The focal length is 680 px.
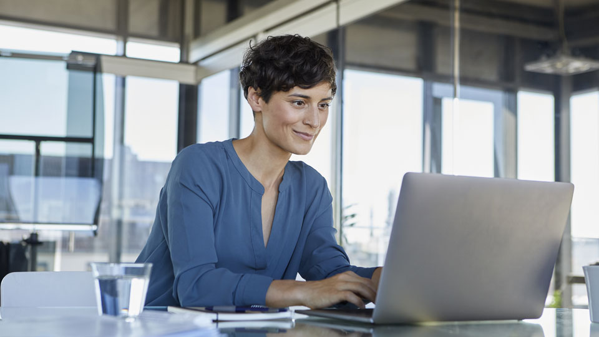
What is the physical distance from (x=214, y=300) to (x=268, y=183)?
0.46 m

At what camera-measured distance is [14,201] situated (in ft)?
14.0

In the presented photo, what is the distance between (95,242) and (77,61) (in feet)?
3.99

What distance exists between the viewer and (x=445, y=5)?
3.43 m

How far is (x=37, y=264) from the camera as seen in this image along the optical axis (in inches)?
171

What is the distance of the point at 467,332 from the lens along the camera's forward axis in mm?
912

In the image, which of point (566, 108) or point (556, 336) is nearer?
point (556, 336)

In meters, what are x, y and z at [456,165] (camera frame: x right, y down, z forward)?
(0.76, -0.02, 3.30)

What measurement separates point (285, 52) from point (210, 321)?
0.85m

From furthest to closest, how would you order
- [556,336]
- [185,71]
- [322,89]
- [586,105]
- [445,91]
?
[185,71] > [445,91] > [586,105] > [322,89] > [556,336]

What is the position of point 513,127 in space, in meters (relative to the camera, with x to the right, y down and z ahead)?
(0.97, -0.18, 3.08)

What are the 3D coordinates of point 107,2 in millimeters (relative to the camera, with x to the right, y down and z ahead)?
(-1379, -1192, 4887)

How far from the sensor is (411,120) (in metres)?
3.55

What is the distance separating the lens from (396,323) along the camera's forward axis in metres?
0.97

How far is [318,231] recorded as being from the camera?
1.59 m

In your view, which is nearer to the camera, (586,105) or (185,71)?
(586,105)

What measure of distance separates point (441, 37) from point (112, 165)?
247 centimetres

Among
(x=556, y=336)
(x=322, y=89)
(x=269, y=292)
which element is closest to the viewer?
(x=556, y=336)

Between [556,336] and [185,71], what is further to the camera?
[185,71]

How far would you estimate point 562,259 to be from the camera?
289cm

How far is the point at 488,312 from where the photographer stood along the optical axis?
1.04 metres

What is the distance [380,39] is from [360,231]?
1072mm

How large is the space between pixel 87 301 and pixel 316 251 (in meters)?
0.52
